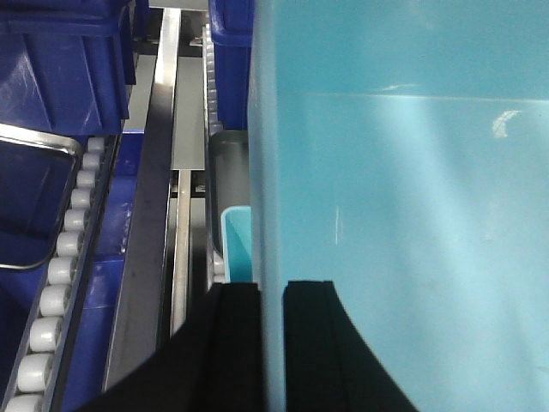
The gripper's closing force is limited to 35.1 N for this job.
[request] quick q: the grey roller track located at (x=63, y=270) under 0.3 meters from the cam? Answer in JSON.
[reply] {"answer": false}
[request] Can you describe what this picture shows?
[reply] A dark gripper is beside a light blue plastic surface, with rows of white rollers, metal rails and dark blue bins to the left.
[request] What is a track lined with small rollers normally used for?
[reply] Sliding bins or boxes along
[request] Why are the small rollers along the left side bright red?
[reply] The rollers on the left aren't red; they are white.
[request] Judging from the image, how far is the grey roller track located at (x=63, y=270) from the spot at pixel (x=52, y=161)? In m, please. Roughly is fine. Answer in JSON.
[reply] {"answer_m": 0.21}
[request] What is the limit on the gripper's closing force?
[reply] The gripper's closing force is limited to 35.1 N.
